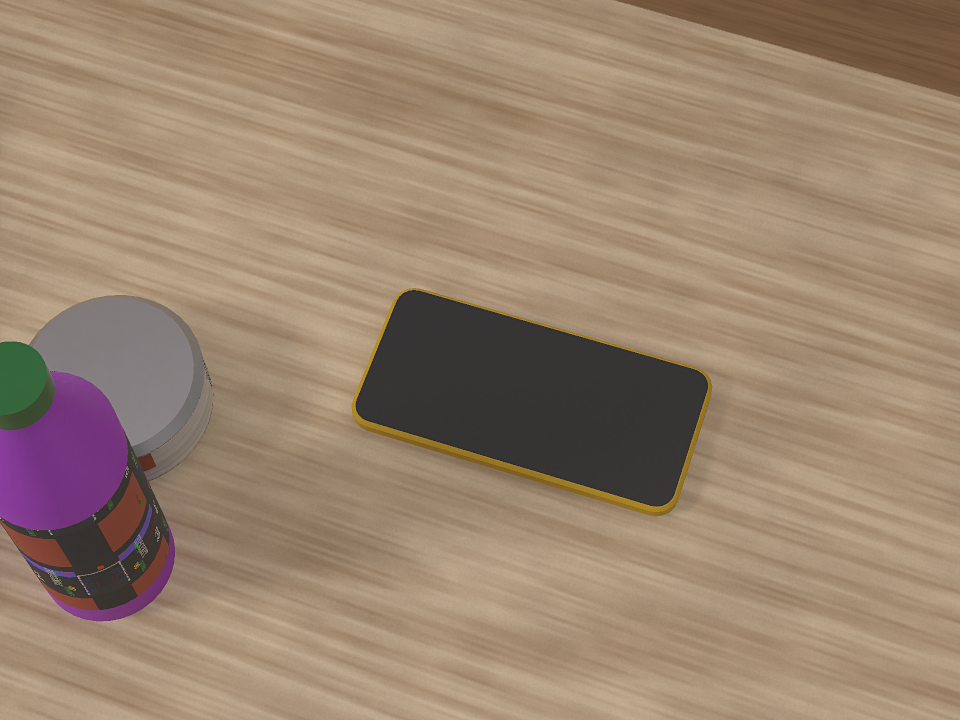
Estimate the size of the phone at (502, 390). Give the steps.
True size ≈ 15.5 cm
Endpoints: (373, 351), (694, 448)
Size in pixels = √((694 − 373)² + (448 − 351)²) = 335 px
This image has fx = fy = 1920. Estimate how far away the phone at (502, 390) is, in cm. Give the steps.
Depth = focal length × true size / size in pixels = 1920 × 15.5 / 335 = 88.8 cm
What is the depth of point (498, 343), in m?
0.893
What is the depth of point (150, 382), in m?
0.859
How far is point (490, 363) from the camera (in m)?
0.888
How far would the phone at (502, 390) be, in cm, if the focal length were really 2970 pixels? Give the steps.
Depth = focal length × true size / size in pixels = 2970 × 15.5 / 335 = 137.4 cm
